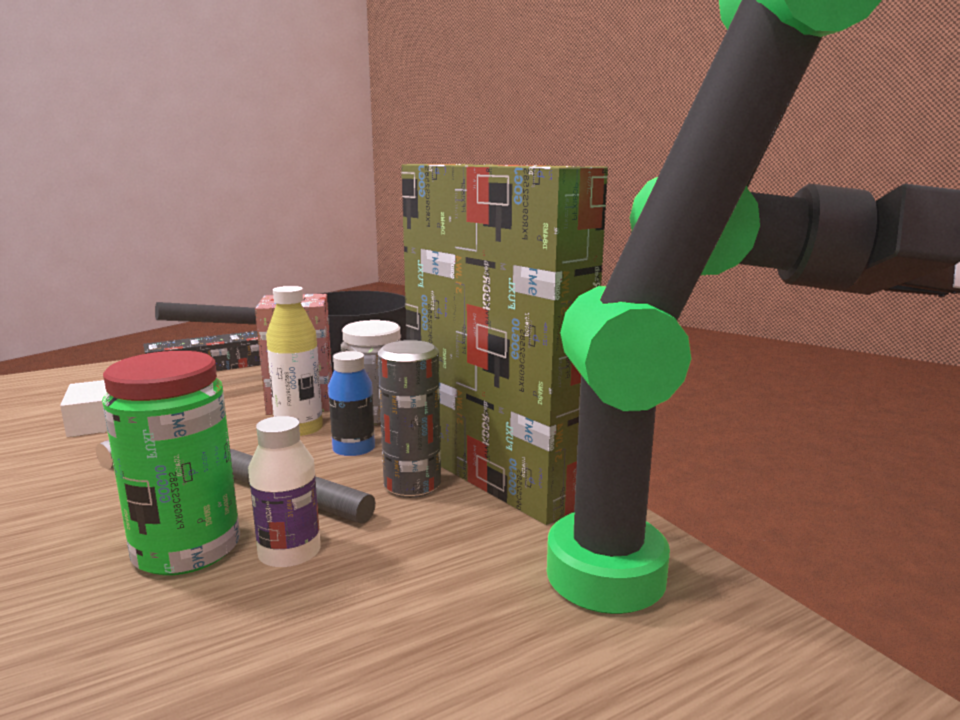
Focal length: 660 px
How far away does the jar located at (171, 460) sit from the point where this was shot? About 455 millimeters.
With the gripper opened to 30 millimeters, will the can fit between the fingers? Return a boolean. false
What length does the jar located at (171, 460) have? 161 millimeters, roughly.
